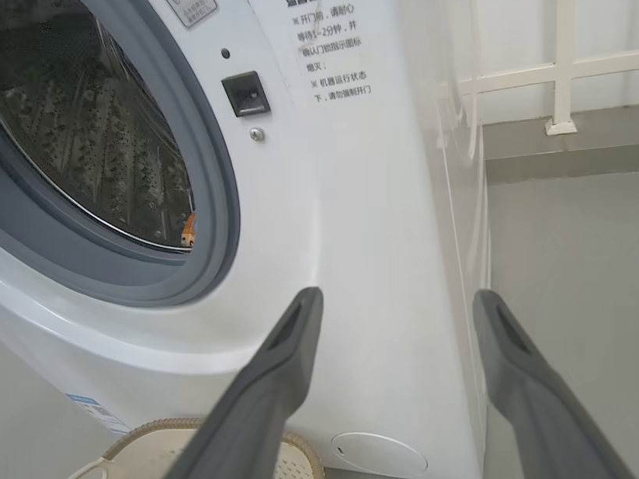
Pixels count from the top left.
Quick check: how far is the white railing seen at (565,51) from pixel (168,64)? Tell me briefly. Around 853 mm, point to point.
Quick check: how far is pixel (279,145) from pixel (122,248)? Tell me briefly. Around 309 mm, point to point.
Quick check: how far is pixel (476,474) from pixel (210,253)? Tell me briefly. Around 331 mm, point to point.
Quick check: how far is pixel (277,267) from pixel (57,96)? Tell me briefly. Around 455 mm, point to point.
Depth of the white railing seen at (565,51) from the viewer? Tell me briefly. Depth: 730 mm.
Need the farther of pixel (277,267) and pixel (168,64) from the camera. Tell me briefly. It's pixel (277,267).
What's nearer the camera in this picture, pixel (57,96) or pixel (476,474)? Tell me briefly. Looks like pixel (476,474).
